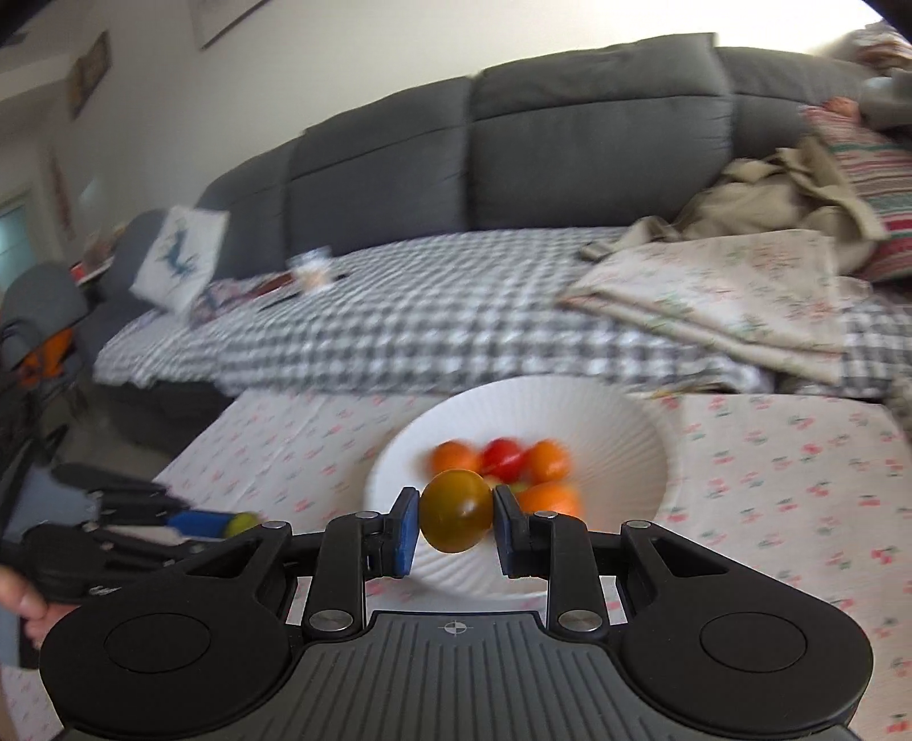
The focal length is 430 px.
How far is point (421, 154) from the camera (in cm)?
88.6
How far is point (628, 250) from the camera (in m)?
0.52
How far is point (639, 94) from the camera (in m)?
0.63
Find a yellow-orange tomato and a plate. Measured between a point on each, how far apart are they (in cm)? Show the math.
Yellow-orange tomato: at (456, 518), depth: about 12.5 cm
Plate: at (616, 450), depth: about 29.1 cm
Gap across the image: about 11.5 cm
Depth gap = 29.1 - 12.5 = 16.6 cm
Straight-line distance = sqrt(gap across the image^2 + depth gap^2) = sqrt(11.5^2 + 16.6^2) = 20.2 cm
